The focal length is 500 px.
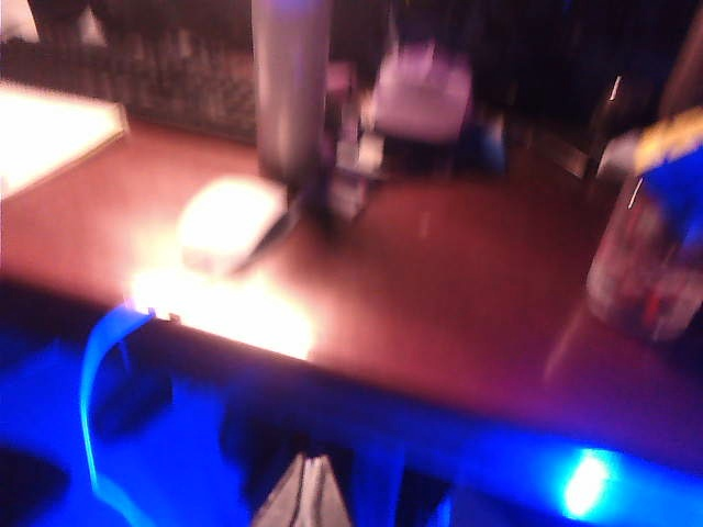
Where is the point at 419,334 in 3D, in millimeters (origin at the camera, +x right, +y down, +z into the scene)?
(38, 46, 327)

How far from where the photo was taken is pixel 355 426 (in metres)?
0.308

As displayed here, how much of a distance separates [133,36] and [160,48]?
0.040 metres

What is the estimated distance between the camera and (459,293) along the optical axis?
36.8 centimetres

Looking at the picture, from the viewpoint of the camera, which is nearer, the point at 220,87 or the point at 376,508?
the point at 220,87

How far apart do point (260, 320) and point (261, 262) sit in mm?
64

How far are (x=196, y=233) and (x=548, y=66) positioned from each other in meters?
0.615

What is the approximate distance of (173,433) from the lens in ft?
3.615

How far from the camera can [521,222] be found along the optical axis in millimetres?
466

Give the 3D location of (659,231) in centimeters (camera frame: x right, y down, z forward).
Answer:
(18.5, -2.1, 31.1)

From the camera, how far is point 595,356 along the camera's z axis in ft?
1.066

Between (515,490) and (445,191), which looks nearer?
(515,490)

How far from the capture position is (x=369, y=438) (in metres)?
0.310

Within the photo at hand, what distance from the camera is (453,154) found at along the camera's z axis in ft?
1.849

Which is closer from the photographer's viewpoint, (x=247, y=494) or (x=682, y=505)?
(x=682, y=505)

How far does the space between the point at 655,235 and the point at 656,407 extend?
10.4 cm

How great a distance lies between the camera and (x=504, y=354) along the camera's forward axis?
0.320m
